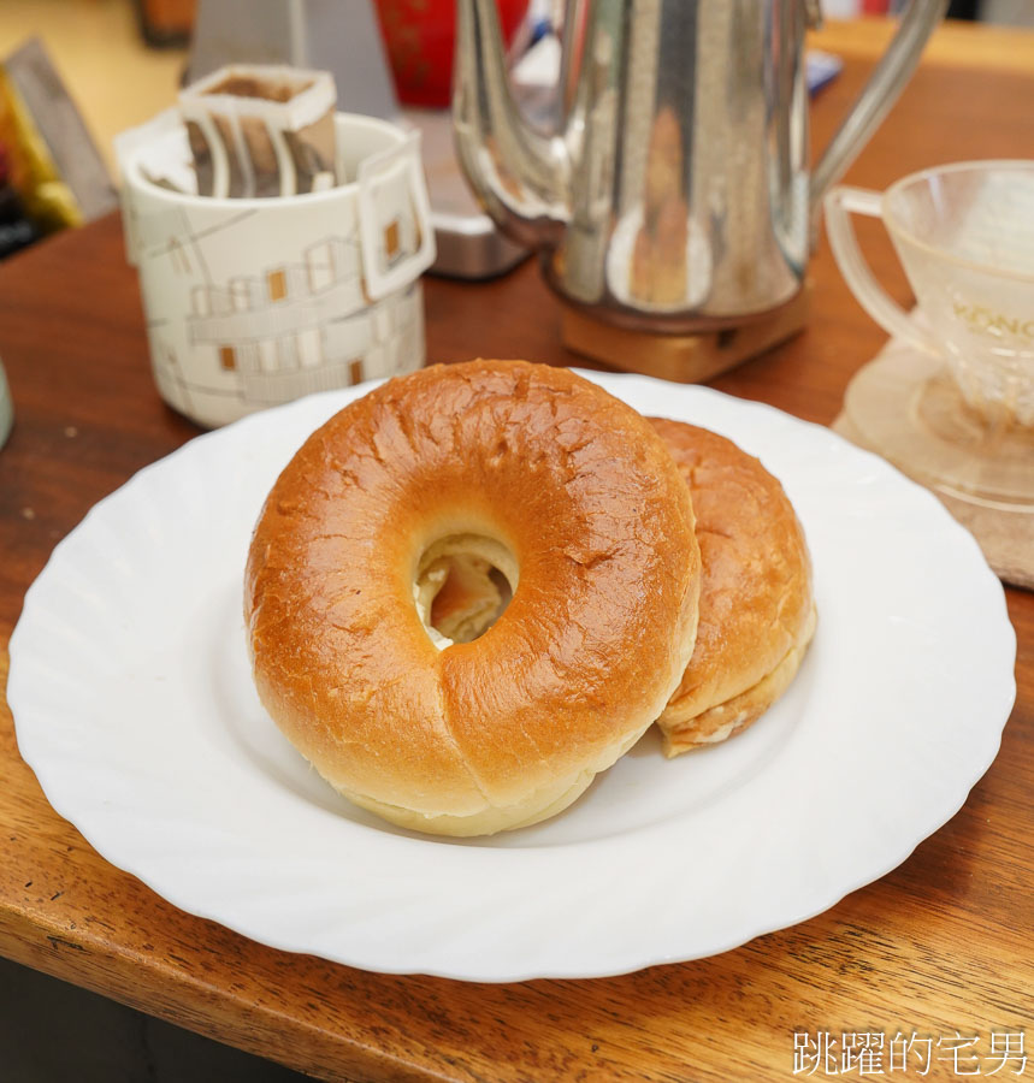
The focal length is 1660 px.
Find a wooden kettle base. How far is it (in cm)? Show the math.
Position in the image: (681, 347)
Edge pixels: (571, 349), (802, 327)
Span in pixels = √((802 − 571)² + (349 − 327)²) = 232 px
Physical span ≈ 8.4 cm
Depth = focal length × physical span / span in pixels = 1660 × 8.4 / 232 = 60.1 cm
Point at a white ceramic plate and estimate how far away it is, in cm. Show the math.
Position in the image: (571, 875)
Edge pixels: (22, 738), (997, 731)
Span in pixels = √((997 − 22)² + (738 − 731)²) = 975 px
Physical span ≈ 24.8 cm
Depth = focal length × physical span / span in pixels = 1660 × 24.8 / 975 = 42.2 cm
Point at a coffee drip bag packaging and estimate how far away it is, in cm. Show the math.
Position in the image: (261, 131)
Edge pixels: (187, 128), (334, 134)
Span in pixels = √((334 − 187)² + (134 − 128)²) = 147 px
Physical span ≈ 4.9 cm
Depth = focal length × physical span / span in pixels = 1660 × 4.9 / 147 = 55.3 cm
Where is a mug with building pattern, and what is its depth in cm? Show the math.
Position in the image: (277, 271)
Edge pixels: (142, 290), (433, 249)
Span in pixels = √((433 − 142)² + (290 − 249)²) = 294 px
Physical span ≈ 9.7 cm
Depth = focal length × physical span / span in pixels = 1660 × 9.7 / 294 = 54.8 cm
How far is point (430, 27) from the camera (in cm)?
74.9
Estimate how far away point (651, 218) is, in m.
0.553
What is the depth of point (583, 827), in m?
0.420
